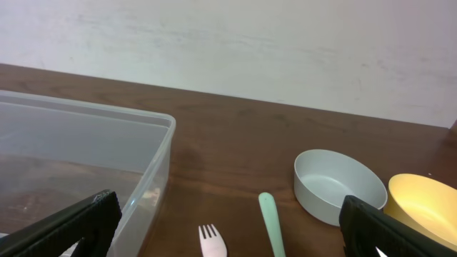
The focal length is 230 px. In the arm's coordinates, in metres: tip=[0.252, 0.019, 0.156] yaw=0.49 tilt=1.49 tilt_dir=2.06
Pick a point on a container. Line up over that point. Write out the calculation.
Container: pixel (332, 177)
Spot straight below the gripper: below the image
Offset right in the image: about 0.177 m
Offset up in the image: about 0.217 m
Image right, in the arm's axes = (cos(yaw), sin(yaw)) = (cos(0.49), sin(0.49)) = (0.882, 0.471)
Image up, in the arm's axes = (-sin(yaw), cos(yaw)) = (-0.471, 0.882)
Move = offset right * image right + offset up * image up = 0.177 * (0.882, 0.471) + 0.217 * (-0.471, 0.882) = (0.054, 0.275) m
Target = tip + move = (0.252, 0.019) + (0.054, 0.275) = (0.306, 0.294) m
Length of the move = sqrt(0.054^2 + 0.275^2) = 0.280 m
Lined up to begin with (within 0.02 m)? 0.280 >= 0.02, so no
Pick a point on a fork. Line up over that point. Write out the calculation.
Fork: pixel (211, 243)
Spot straight below the gripper: below the image
Offset right in the image: about -0.006 m
Offset up in the image: about 0.091 m
Image right, in the arm's axes = (cos(yaw), sin(yaw)) = (cos(0.49), sin(0.49)) = (0.882, 0.471)
Image up, in the arm's axes = (-sin(yaw), cos(yaw)) = (-0.471, 0.882)
Move = offset right * image right + offset up * image up = -0.006 * (0.882, 0.471) + 0.091 * (-0.471, 0.882) = (-0.048, 0.077) m
Target = tip + move = (0.252, 0.019) + (-0.048, 0.077) = (0.204, 0.096) m
Length of the move = sqrt((-0.048)^2 + 0.077^2) = 0.091 m
Lined up to begin with (within 0.02 m)? 0.091 >= 0.02, so no
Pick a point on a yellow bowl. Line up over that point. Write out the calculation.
Yellow bowl: pixel (421, 205)
Spot straight below the gripper: below the image
Offset right in the image: about 0.294 m
Offset up in the image: about 0.172 m
Image right, in the arm's axes = (cos(yaw), sin(yaw)) = (cos(0.49), sin(0.49)) = (0.882, 0.471)
Image up, in the arm's axes = (-sin(yaw), cos(yaw)) = (-0.471, 0.882)
Move = offset right * image right + offset up * image up = 0.294 * (0.882, 0.471) + 0.172 * (-0.471, 0.882) = (0.178, 0.290) m
Target = tip + move = (0.252, 0.019) + (0.178, 0.290) = (0.430, 0.309) m
Length of the move = sqrt(0.178^2 + 0.290^2) = 0.340 m
Lined up to begin with (within 0.02 m)? 0.340 >= 0.02, so no
